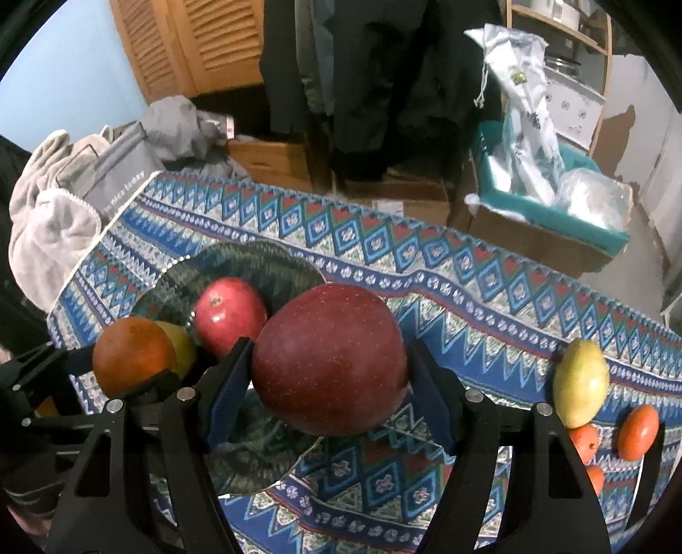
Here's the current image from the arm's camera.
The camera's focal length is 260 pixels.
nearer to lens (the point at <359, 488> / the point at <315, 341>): The point at <315, 341>.
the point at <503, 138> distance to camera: 14.3 in.
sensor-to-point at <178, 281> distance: 10.8 in.
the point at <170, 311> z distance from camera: 11.0 in.
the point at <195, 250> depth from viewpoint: 13.1 in.
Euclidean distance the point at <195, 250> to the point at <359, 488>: 13.4 in.
